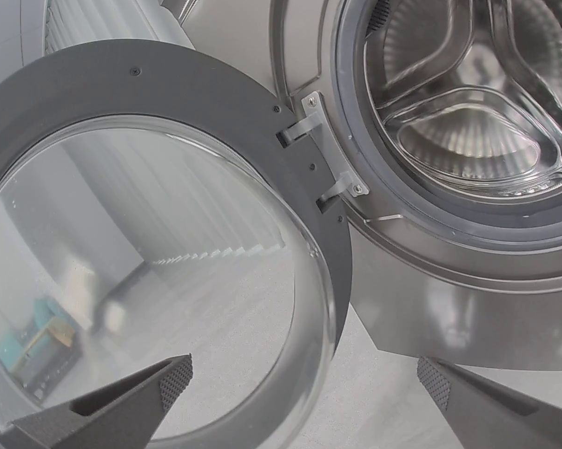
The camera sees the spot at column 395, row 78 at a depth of 0.415 m.
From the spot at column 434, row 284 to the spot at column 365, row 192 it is 0.161 m.
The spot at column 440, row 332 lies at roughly 0.326 m from the camera.
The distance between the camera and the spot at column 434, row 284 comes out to 0.282 m.
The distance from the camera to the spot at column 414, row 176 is 0.269 m.
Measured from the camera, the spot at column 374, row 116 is 0.239 m away.
